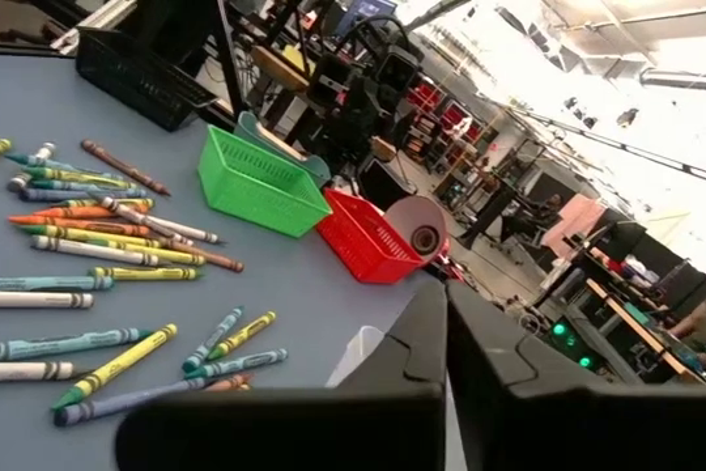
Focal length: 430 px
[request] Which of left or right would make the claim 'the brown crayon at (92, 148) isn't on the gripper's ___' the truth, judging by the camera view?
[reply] Right.
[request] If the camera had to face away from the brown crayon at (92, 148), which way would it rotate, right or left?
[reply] Right.
